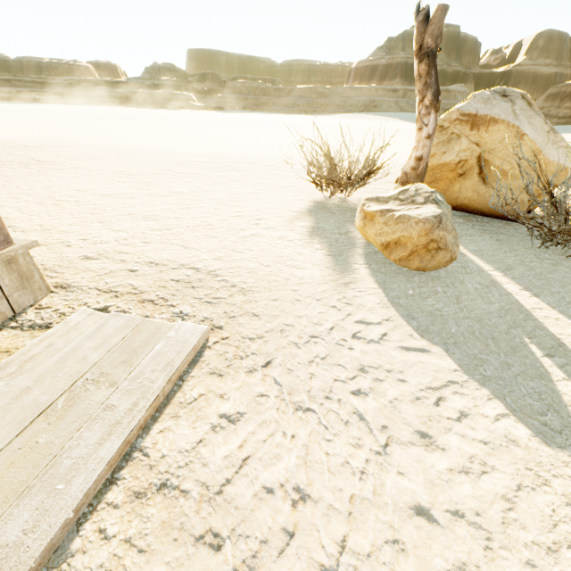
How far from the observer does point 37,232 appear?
3.21 m

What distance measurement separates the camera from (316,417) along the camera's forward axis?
1395 mm

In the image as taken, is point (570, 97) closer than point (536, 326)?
No

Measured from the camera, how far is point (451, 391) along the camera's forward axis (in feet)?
5.13

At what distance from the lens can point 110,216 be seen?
12.3 ft

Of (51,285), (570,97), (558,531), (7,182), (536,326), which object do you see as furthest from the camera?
(570,97)

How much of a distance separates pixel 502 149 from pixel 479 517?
4584mm

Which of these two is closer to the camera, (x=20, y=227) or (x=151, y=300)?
(x=151, y=300)

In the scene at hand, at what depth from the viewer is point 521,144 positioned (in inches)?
151

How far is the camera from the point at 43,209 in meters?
3.90

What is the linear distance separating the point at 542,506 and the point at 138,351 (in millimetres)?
1995

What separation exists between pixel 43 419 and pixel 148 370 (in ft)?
1.50

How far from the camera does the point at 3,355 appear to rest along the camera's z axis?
166cm

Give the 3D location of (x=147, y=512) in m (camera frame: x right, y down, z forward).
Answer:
(-0.50, 0.83, 1.04)

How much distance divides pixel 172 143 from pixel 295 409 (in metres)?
12.7

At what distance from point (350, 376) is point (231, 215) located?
302cm

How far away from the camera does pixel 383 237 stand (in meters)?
2.82

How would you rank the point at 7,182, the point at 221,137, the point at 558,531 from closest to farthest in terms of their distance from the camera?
the point at 558,531
the point at 7,182
the point at 221,137

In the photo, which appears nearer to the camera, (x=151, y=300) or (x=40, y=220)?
(x=151, y=300)

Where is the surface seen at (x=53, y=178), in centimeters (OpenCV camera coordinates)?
(-441, -203, 544)

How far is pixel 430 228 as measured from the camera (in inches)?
95.5

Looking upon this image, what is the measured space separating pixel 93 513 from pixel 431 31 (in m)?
4.92

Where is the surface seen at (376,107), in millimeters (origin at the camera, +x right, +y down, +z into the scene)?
(23531, -46251, 74188)
